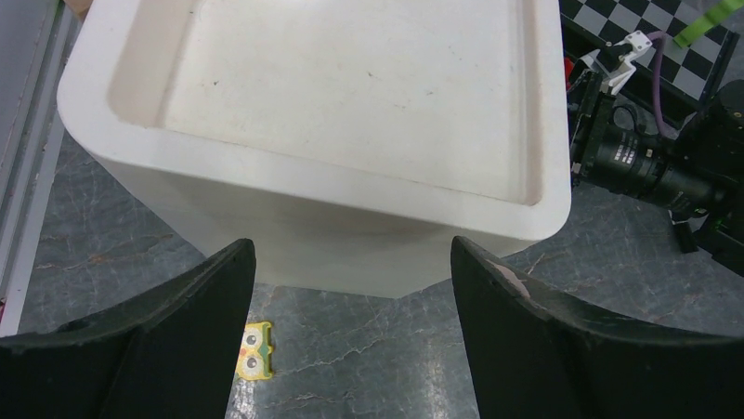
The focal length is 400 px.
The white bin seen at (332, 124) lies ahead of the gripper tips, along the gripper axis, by 5.7 cm.
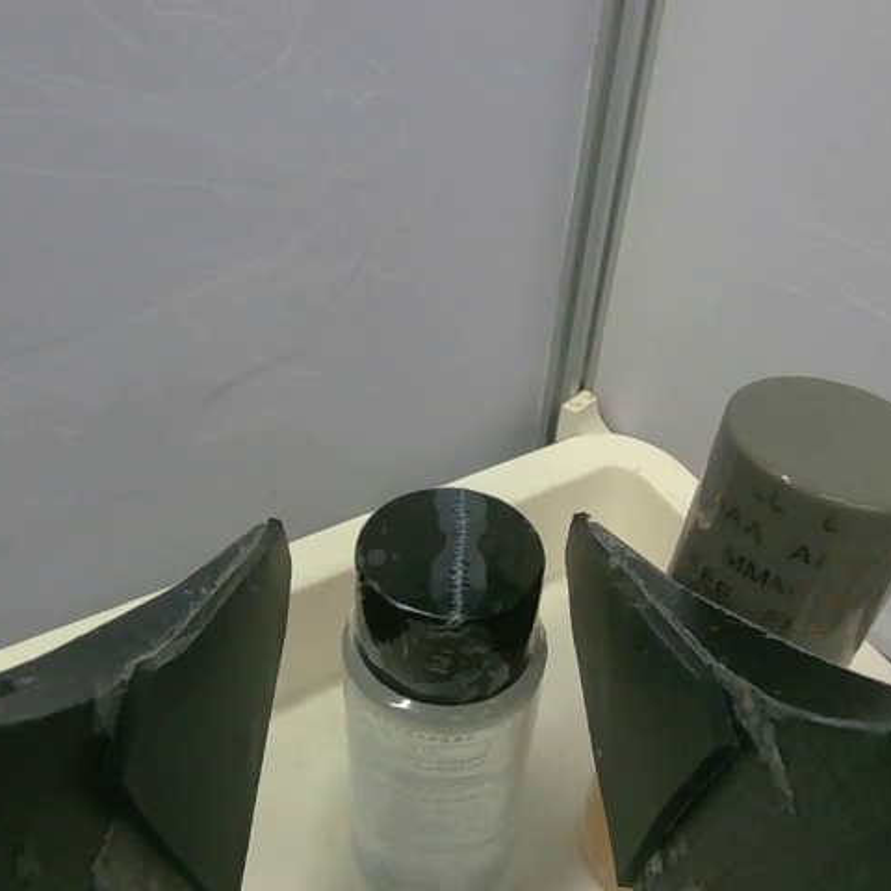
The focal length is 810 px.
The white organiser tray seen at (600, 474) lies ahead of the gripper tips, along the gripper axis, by 5.8 cm.
